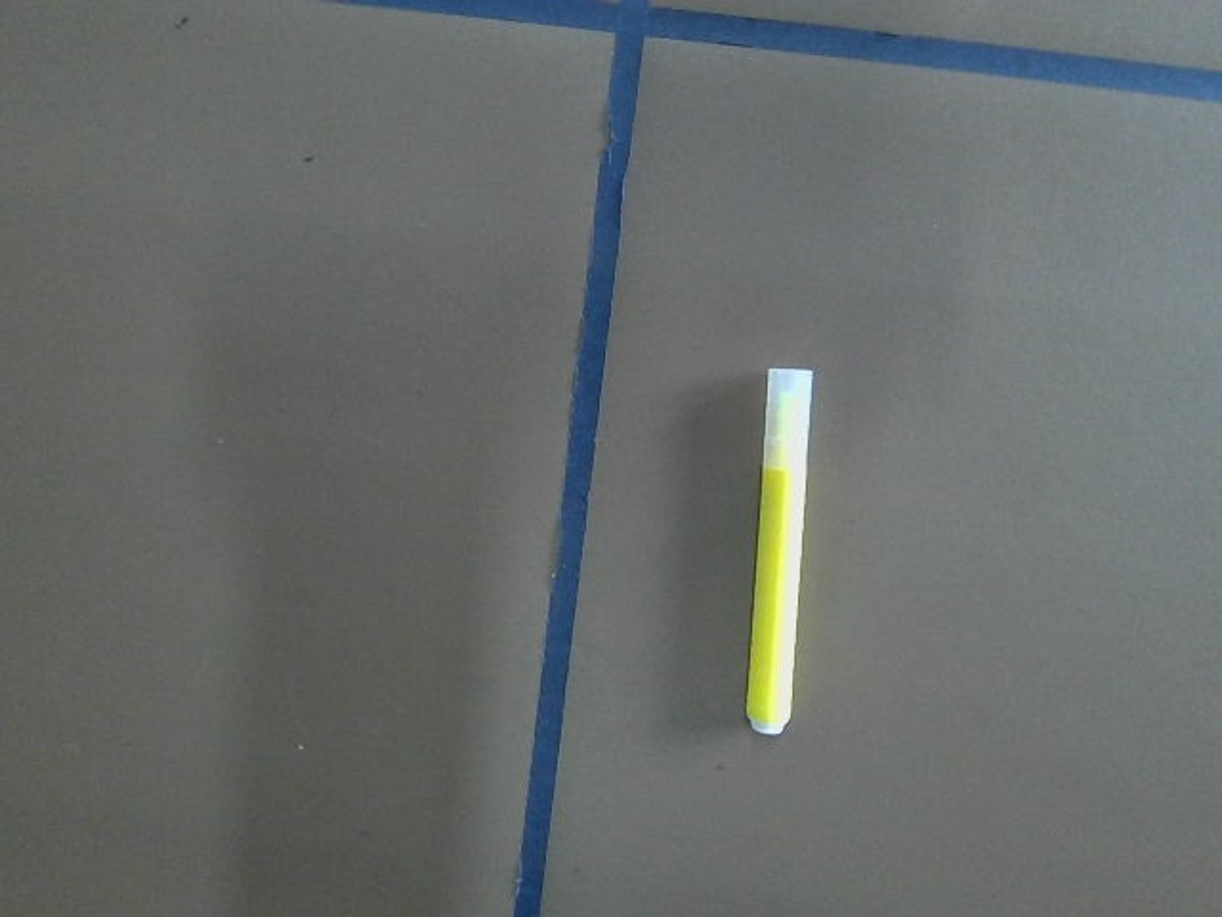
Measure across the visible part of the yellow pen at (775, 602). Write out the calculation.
True size ≈ 13.2 cm
Edge pixels: (766, 734), (791, 370)
Apparent size = sqrt((791 - 766)^2 + (734 - 370)^2) = 365 px
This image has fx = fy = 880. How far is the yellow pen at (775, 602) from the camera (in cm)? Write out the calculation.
Distance from the camera = focal length * true size / apparent size = 880 * 13.2 / 365 = 31.8 cm
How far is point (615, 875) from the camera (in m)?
0.337
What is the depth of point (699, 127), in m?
0.311
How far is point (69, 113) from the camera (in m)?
0.315
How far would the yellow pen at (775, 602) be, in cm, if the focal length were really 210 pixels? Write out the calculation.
Distance from the camera = focal length * true size / apparent size = 210 * 13.2 / 365 = 7.6 cm
